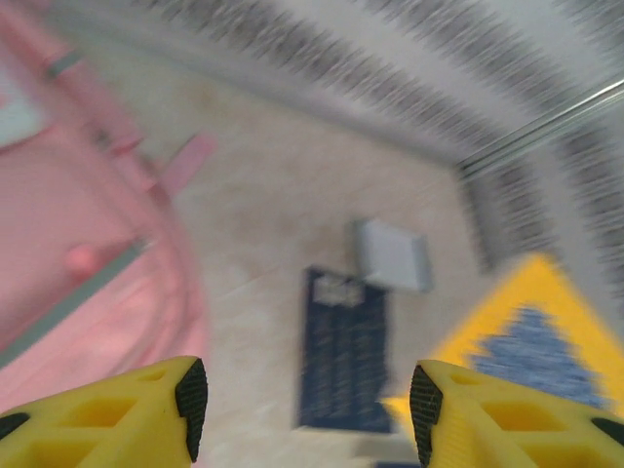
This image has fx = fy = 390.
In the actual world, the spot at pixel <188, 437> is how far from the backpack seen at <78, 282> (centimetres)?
Straight line: 19.0 cm.

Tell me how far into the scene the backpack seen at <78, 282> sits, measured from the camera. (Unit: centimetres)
Maybe 23.4 cm.

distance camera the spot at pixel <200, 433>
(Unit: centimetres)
Close to 9.1 cm.

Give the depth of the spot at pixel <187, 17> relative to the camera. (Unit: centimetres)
45.5 cm from the camera.

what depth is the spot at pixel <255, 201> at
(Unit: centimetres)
Depth: 47.5 cm.

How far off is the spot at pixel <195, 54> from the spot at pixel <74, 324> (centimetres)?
About 39.7 cm, straight-line.

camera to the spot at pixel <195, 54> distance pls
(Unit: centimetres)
It's about 49.6 cm away.

